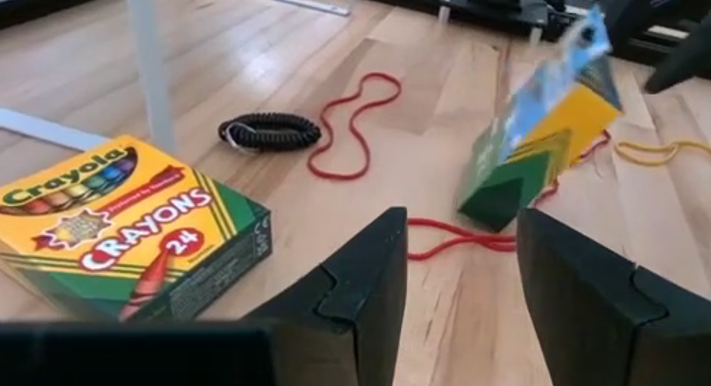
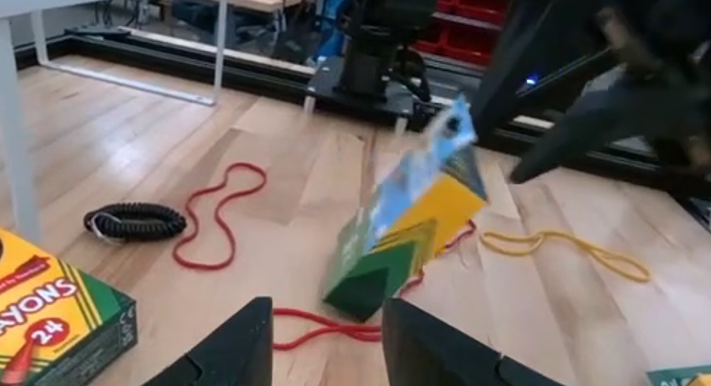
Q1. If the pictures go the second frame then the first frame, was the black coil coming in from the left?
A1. yes

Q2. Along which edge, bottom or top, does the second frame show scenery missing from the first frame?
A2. top

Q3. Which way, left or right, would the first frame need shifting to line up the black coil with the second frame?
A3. left

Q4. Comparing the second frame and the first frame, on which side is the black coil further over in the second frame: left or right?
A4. left

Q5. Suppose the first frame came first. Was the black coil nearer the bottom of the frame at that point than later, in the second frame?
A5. no

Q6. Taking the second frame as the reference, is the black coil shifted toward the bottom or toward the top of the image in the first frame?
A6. toward the top

